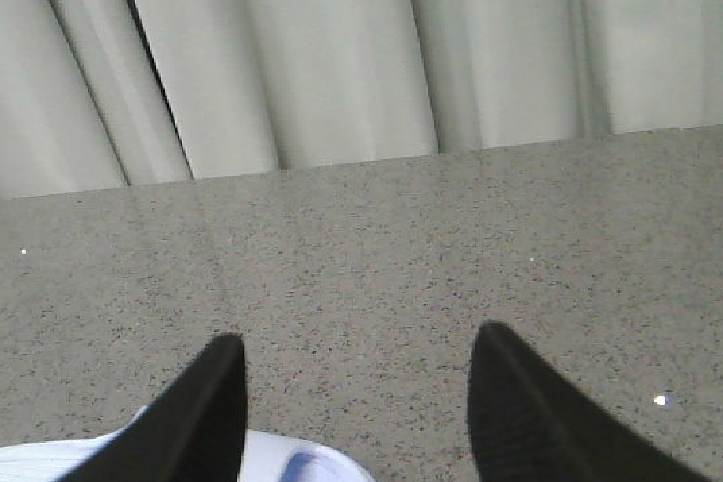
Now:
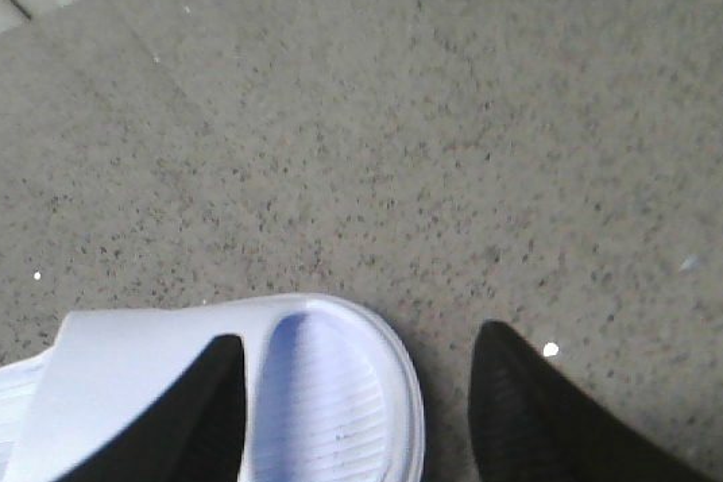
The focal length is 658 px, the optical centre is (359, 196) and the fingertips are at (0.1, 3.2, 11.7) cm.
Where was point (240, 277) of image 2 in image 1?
[261, 424]
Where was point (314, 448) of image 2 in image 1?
out of view
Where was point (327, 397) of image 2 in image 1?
out of view
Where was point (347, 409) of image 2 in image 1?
out of view
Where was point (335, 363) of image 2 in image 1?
out of view
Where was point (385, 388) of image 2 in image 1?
out of view
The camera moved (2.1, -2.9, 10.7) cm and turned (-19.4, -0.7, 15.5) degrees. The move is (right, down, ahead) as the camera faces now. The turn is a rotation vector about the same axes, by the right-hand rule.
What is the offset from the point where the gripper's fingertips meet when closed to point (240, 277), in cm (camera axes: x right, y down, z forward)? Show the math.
In image 1: (261, 424)
Lens distortion: small
Corrected for the turn = (261, 424) rotated by (19.4, 0.7, -15.5) degrees = (306, 211)
Parallax in x = 306 - 240 = 66 px
Pixels from centre = 306 - 359 = -53 px
Depth = (focal length · move right - pixels from centre · move ahead) / parallax = (658 · 2.1 - (-53) · 10.7) / 66 = (1381.8 - (-567.1)) / 66 = 1948.9 / 66 = 29.5 cm
Right of the camera = (x - centre x) · depth / focal length = (240 - 359) · 29.5 / 658 = -5.3 cm
Down from the camera = (y - centre y) · depth / focal length = (277 - 196) · 29.5 / 658 = 3.6 cm
From the fingertips = (right, down, depth) - fingertips = (-5.3, 3.6, 29.5) - (0.1, 3.2, 11.7) = (-5.4, 0.4, 17.8) cm
Between the fingers? no
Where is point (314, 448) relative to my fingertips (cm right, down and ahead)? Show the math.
In image 1: out of view, so can't triangulate
Estimated depth ≈ 21.7 cm
Right of the camera = (x - centre x) · depth / focal length = (314 - 359) · 21.7 / 658 = -1.5 cm
Down from the camera = (y - centre y) · depth / focal length = (448 - 196) · 21.7 / 658 = 8.3 cm
From the fingertips = (right, down, depth) - fingertips = (-1.5, 8.3, 21.7) - (0.1, 3.2, 11.7) = (-1.6, 5.1, 10.0) cm
Between the fingers? no
